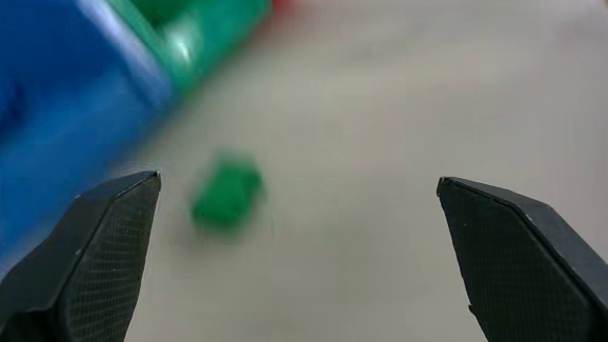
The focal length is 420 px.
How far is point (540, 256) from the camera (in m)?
0.07
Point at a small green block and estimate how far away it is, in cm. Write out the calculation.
Location: (223, 203)
Opposite edges: (206, 181), (251, 209)
Size in pixels = sqrt((251 - 206)**2 + (209 - 181)**2) = 53 px
True size ~ 2.2 cm
Distance = focal length * true size / size in pixels = 420 * 2.2 / 53 = 17.4 cm
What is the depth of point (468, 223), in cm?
8.6
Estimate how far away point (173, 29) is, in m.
0.21
